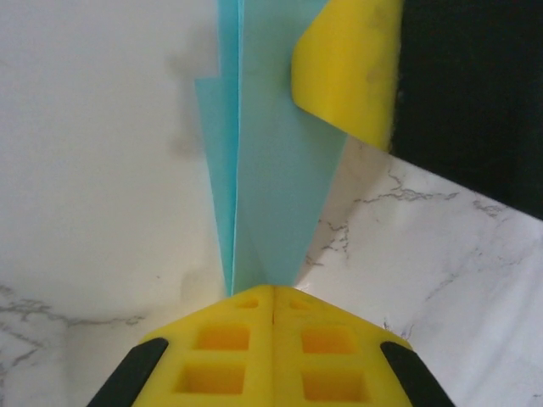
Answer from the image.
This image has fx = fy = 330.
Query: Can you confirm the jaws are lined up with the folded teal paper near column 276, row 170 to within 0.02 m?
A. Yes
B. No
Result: B
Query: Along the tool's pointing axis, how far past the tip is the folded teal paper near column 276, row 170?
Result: 1.4 cm.
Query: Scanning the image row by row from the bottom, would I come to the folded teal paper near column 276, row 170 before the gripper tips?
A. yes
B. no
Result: B
